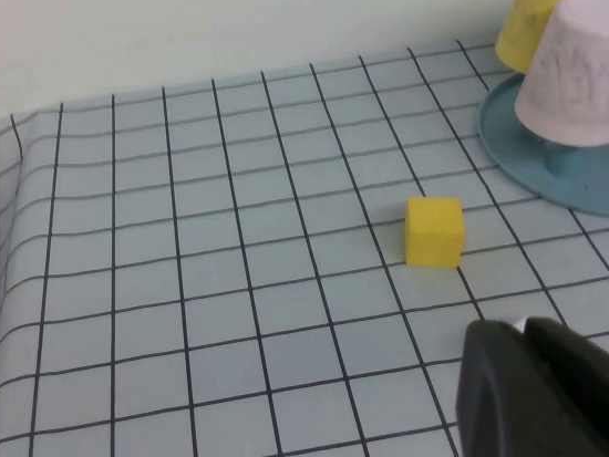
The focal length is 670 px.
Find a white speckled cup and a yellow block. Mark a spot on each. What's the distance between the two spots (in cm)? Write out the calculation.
White speckled cup: at (563, 96), depth ≈ 46.9 cm
Yellow block: at (435, 218), depth ≈ 48.1 cm
Offset across the image ≈ 11.9 cm
Depth offset = 48.1 - 46.9 = 1.2 cm
Distance = sqrt(offset across the image^2 + depth offset^2) = sqrt(11.9^2 + 1.2^2) = 12.0 cm
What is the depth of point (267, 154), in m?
0.608
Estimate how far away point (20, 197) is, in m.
0.599
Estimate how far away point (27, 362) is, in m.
0.465
